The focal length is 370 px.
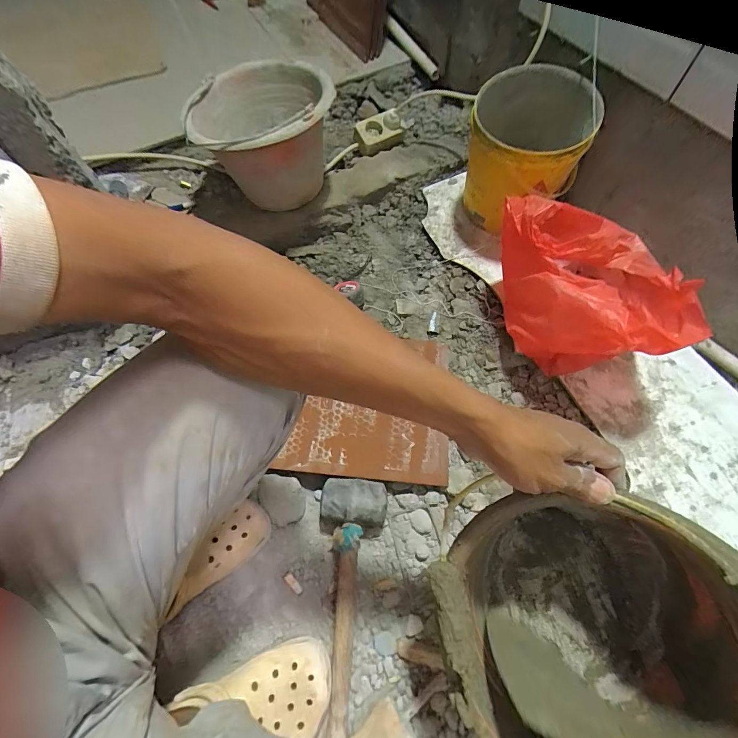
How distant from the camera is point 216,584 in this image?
20.31 inches

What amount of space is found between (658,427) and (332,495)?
19.43 inches

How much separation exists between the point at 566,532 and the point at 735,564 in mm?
204

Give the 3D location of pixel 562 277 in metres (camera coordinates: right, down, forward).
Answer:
(0.257, -0.121, 0.490)

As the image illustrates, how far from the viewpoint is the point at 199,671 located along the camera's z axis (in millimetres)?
479

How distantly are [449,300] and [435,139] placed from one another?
0.39 metres

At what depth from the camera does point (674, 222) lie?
0.57 meters

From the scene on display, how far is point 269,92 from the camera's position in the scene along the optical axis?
70.0 cm

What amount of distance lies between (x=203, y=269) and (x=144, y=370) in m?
0.12

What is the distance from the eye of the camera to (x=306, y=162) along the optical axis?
633 millimetres

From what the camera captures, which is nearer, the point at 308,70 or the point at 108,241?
the point at 108,241

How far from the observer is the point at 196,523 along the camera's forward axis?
0.966 ft

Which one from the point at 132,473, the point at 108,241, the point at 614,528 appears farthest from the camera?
the point at 614,528

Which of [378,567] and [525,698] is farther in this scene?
[378,567]

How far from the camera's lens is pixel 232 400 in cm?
26.7

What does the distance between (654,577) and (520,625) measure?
0.18 m

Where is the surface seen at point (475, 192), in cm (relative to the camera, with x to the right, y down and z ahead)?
(19.6, -32.5, 67.9)

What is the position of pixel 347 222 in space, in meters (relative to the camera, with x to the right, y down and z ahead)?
(-0.045, -0.308, 0.775)

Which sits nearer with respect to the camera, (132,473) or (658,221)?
(132,473)

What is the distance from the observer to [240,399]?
269mm

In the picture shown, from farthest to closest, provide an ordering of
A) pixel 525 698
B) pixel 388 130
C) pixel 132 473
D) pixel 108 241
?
pixel 388 130 > pixel 525 698 > pixel 132 473 > pixel 108 241

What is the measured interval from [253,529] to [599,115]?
0.78 m

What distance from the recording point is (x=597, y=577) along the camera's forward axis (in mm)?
440
